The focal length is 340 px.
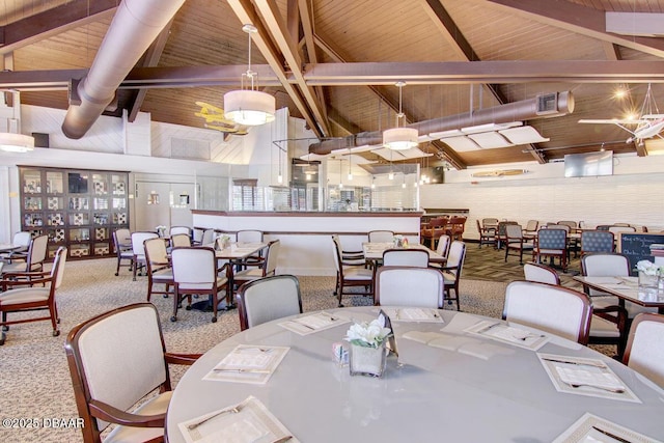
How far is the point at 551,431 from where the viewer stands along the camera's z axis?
966 mm

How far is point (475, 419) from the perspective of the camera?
102cm

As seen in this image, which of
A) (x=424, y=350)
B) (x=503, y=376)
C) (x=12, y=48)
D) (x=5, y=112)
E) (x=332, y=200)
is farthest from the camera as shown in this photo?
(x=332, y=200)

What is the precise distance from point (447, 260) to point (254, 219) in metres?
3.78

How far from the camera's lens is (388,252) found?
3.77 meters

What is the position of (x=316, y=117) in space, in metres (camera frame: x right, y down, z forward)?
(-0.39, -2.66, 8.64)

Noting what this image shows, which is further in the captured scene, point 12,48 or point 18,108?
point 18,108

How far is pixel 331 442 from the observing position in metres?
0.92

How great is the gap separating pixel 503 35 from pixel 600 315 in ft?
16.3

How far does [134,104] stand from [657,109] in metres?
12.1

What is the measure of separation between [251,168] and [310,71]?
6.11m

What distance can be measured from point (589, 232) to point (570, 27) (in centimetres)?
390

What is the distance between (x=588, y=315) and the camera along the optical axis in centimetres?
177

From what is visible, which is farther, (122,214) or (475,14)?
(122,214)

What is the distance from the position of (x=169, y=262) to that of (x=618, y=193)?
12.0 meters

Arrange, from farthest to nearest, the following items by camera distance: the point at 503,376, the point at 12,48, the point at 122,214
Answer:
1. the point at 122,214
2. the point at 12,48
3. the point at 503,376

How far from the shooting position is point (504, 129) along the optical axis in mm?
7289

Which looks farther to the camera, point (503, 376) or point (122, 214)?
point (122, 214)

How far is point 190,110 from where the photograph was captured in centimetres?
952

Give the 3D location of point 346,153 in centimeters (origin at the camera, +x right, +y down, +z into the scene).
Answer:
(41, -199, 980)

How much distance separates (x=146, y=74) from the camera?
17.3ft

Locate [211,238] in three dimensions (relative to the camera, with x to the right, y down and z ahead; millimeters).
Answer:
(-2364, 325, 6602)

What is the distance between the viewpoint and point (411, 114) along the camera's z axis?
32.6 feet
